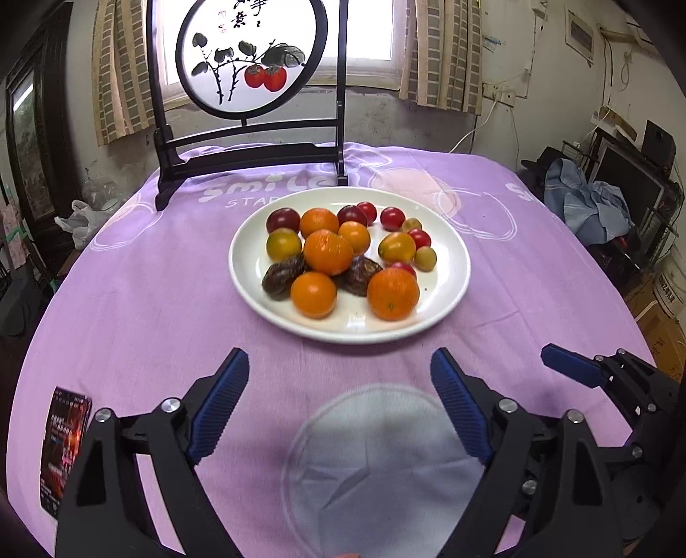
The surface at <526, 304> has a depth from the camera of 25 cm.
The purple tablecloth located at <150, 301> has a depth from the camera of 24 cm.
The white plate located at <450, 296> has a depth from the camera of 22 cm.
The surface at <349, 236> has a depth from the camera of 27 cm.
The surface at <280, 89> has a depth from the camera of 33 cm.
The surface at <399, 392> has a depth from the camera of 19 cm.
